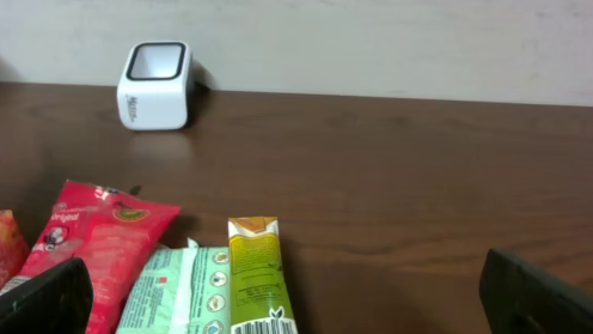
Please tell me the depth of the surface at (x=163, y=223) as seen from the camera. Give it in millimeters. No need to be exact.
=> 303 mm
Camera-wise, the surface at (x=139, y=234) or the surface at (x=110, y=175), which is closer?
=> The surface at (x=139, y=234)
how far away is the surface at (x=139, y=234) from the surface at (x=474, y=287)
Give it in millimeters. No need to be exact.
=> 257 mm
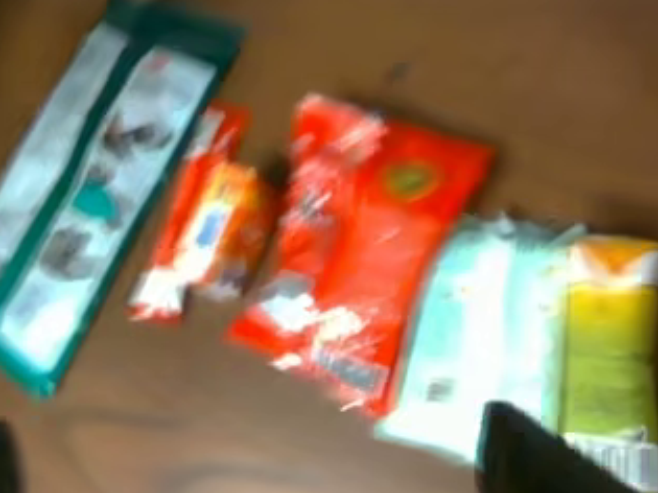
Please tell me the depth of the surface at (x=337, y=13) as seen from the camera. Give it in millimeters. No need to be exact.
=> 466 mm
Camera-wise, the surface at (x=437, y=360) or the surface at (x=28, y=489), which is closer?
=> The surface at (x=437, y=360)
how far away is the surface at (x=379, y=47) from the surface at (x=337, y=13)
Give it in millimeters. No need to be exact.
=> 42 mm
